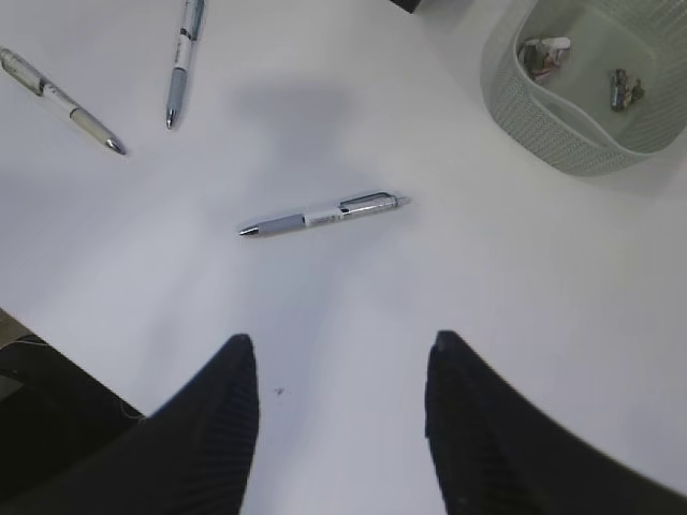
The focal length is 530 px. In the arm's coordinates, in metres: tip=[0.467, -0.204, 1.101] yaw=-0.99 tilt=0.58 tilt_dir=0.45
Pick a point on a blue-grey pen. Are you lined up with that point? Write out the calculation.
Blue-grey pen: at (323, 215)
Going straight down, the gripper lands at: (301, 326)
Offset right in the image ≈ 0.018 m
Offset up in the image ≈ 0.093 m
Image right, in the arm's axes = (cos(yaw), sin(yaw)) = (cos(-0.99), sin(-0.99)) = (0.549, -0.836)
Image up, in the arm's axes = (-sin(yaw), cos(yaw)) = (0.836, 0.549)
Move = offset right × image right + offset up × image up = 0.018 × (0.549, -0.836) + 0.093 × (0.836, 0.549) = (0.088, 0.036) m
New position = tip + move = (0.467, -0.204) + (0.088, 0.036) = (0.555, -0.168) m
Length of the move = √(0.088² + 0.036²) = 0.095 m
Lined up (within 0.02 m)? 0.095 ≥ 0.02, so no
